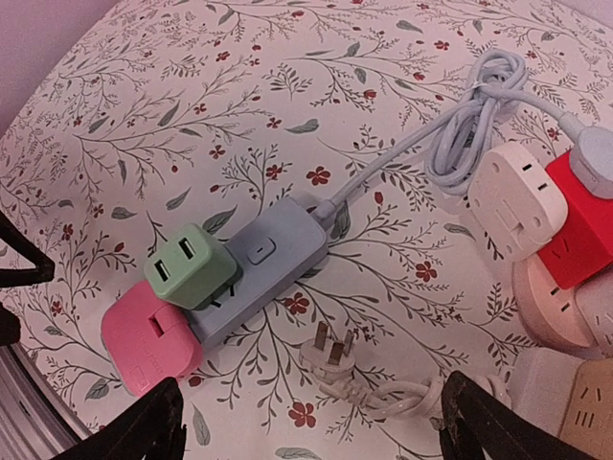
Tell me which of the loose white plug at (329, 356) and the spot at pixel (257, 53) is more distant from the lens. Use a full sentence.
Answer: Between the loose white plug at (329, 356) and the spot at pixel (257, 53), the one lying at greater depth is the spot at pixel (257, 53).
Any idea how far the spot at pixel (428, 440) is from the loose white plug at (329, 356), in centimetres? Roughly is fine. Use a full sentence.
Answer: The loose white plug at (329, 356) lies at a distance from the spot at pixel (428, 440) of about 9cm.
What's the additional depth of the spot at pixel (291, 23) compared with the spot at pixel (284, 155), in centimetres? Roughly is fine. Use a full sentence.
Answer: The depth of the spot at pixel (291, 23) minus the depth of the spot at pixel (284, 155) comes out to 7cm.
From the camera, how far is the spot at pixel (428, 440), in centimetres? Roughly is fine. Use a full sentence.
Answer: The estimated depth of the spot at pixel (428, 440) from the camera is 17cm.
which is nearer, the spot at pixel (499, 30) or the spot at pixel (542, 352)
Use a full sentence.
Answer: In this photo, of the spot at pixel (499, 30) and the spot at pixel (542, 352), the one closer to the camera is the spot at pixel (542, 352).
